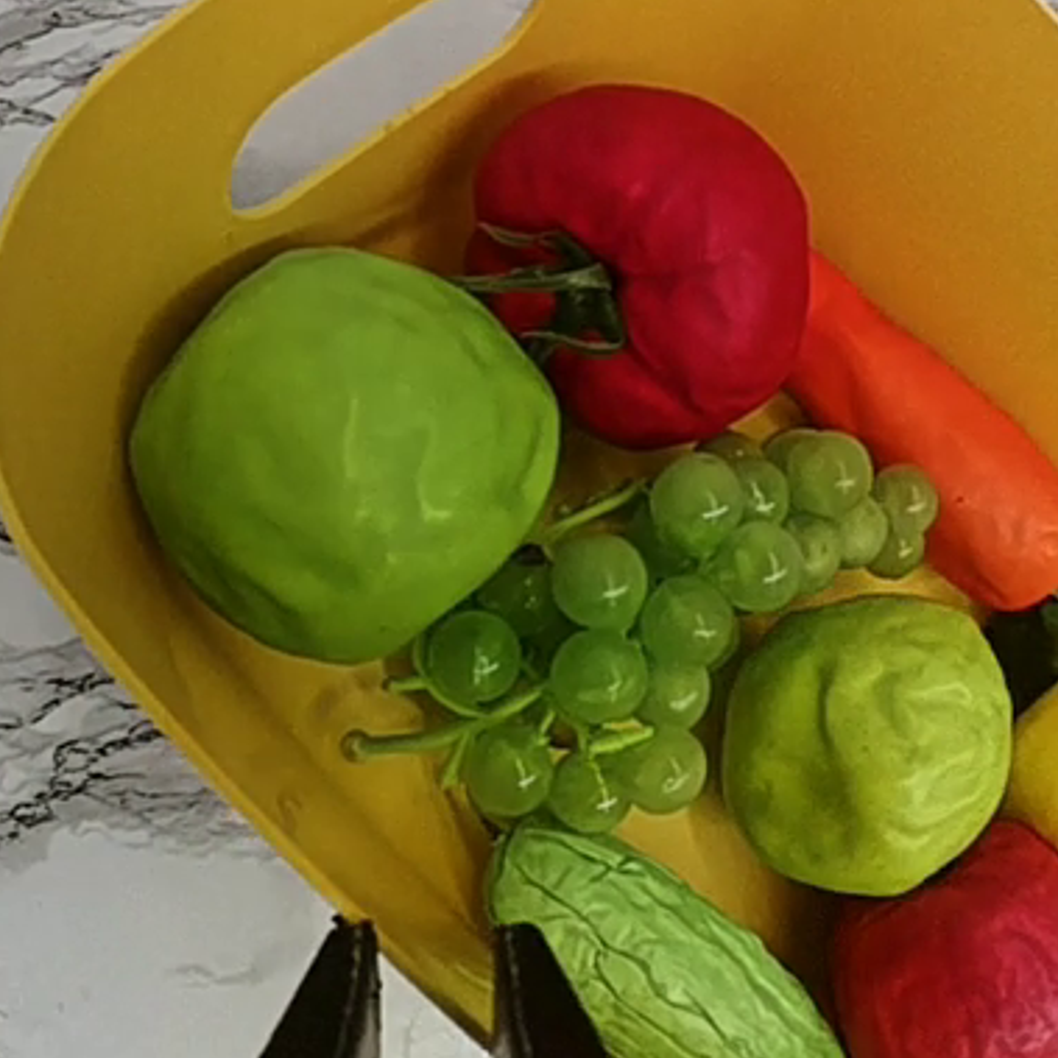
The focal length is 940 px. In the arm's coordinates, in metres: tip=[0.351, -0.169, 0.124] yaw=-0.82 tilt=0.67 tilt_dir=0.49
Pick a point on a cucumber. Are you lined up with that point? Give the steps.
Cucumber: pixel (679, 986)
Where the gripper would land if it went straight down: (349, 833)
Offset right in the picture ≈ 0.063 m
Offset up in the picture ≈ -0.033 m
Picture right, in the arm's axes = (cos(yaw), sin(yaw)) = (cos(-0.82), sin(-0.82)) = (0.682, -0.731)
Picture up, in the arm's axes = (-sin(yaw), cos(yaw)) = (0.731, 0.682)
Move = offset right * picture right + offset up * picture up = 0.063 * (0.682, -0.731) + (-0.033) * (0.731, 0.682) = (0.019, -0.069) m
New position = tip + move = (0.351, -0.169) + (0.019, -0.069) = (0.370, -0.238) m
Distance to move = sqrt(0.019^2 + (-0.069)^2) = 0.072 m
Lined up (within 0.02 m)? 0.072 >= 0.02, so no
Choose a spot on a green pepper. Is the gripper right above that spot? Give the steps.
Green pepper: pixel (344, 442)
Where the gripper would land if it went straight down: (349, 833)
Offset right in the picture ≈ -0.006 m
Offset up in the picture ≈ 0.067 m
Picture right, in the arm's axes = (cos(yaw), sin(yaw)) = (cos(-0.82), sin(-0.82)) = (0.682, -0.731)
Picture up, in the arm's axes = (-sin(yaw), cos(yaw)) = (0.731, 0.682)
Move = offset right * picture right + offset up * picture up = -0.006 * (0.682, -0.731) + 0.067 * (0.731, 0.682) = (0.045, 0.050) m
New position = tip + move = (0.351, -0.169) + (0.045, 0.050) = (0.396, -0.119) m
Distance to move = sqrt(0.045^2 + 0.050^2) = 0.067 m
Lined up (within 0.02 m)? 0.067 >= 0.02, so no
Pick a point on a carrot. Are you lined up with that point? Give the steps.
Carrot: pixel (1009, 537)
Where the gripper would land if it went straight down: (349, 833)
Offset right in the picture ≈ 0.159 m
Offset up in the picture ≈ 0.059 m
Picture right, in the arm's axes = (cos(yaw), sin(yaw)) = (cos(-0.82), sin(-0.82)) = (0.682, -0.731)
Picture up, in the arm's axes = (-sin(yaw), cos(yaw)) = (0.731, 0.682)
Move = offset right * picture right + offset up * picture up = 0.159 * (0.682, -0.731) + 0.059 * (0.731, 0.682) = (0.152, -0.076) m
New position = tip + move = (0.351, -0.169) + (0.152, -0.076) = (0.503, -0.245) m
Distance to move = sqrt(0.152^2 + (-0.076)^2) = 0.170 m
Lined up (within 0.02 m)? 0.170 >= 0.02, so no
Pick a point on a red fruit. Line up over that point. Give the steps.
Red fruit: pixel (972, 984)
Where the gripper would land if it went straight down: (349, 833)
Offset right in the picture ≈ 0.129 m
Offset up in the picture ≈ -0.042 m
Picture right, in the arm's axes = (cos(yaw), sin(yaw)) = (cos(-0.82), sin(-0.82)) = (0.682, -0.731)
Picture up, in the arm's axes = (-sin(yaw), cos(yaw)) = (0.731, 0.682)
Move = offset right * picture right + offset up * picture up = 0.129 * (0.682, -0.731) + (-0.042) * (0.731, 0.682) = (0.057, -0.123) m
New position = tip + move = (0.351, -0.169) + (0.057, -0.123) = (0.408, -0.292) m
Distance to move = sqrt(0.057^2 + (-0.123)^2) = 0.136 m
Lined up before moving (within 0.02 m)? 0.136 >= 0.02, so no
